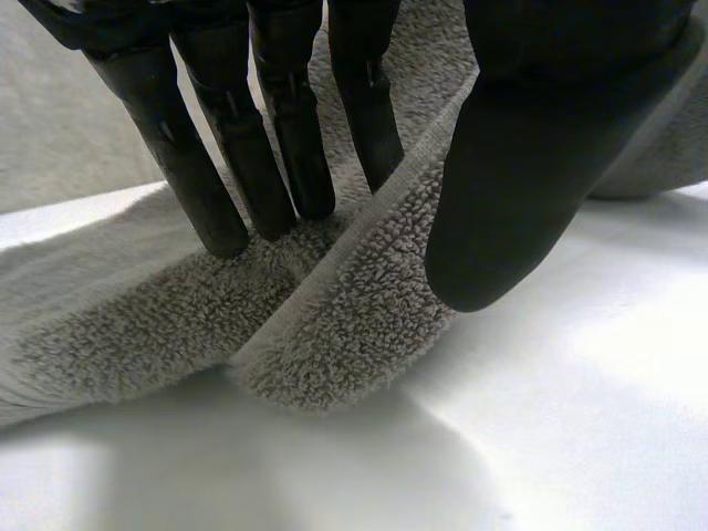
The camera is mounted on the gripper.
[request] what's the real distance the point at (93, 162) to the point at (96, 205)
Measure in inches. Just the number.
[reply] 3.0
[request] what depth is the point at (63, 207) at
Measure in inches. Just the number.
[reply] 20.5
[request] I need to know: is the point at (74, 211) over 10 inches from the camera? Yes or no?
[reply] yes
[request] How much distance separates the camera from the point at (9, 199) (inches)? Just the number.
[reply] 20.3
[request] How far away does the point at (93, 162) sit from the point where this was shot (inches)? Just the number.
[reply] 21.9
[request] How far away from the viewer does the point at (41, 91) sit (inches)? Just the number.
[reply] 19.9
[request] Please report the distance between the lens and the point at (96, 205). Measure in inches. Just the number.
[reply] 20.4
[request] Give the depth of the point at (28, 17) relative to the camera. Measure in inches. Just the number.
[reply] 19.0
